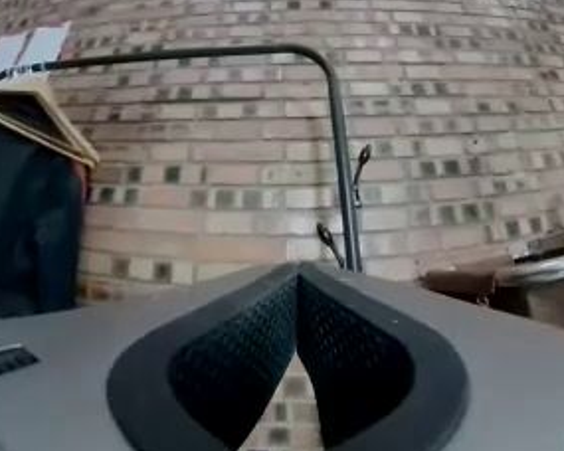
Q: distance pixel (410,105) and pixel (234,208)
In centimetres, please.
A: approximately 57.6 cm
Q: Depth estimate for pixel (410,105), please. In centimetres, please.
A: approximately 77.7 cm
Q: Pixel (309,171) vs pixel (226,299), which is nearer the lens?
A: pixel (226,299)
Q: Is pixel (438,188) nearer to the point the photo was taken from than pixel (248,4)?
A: yes
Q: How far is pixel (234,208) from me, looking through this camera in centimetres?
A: approximately 77.0 cm
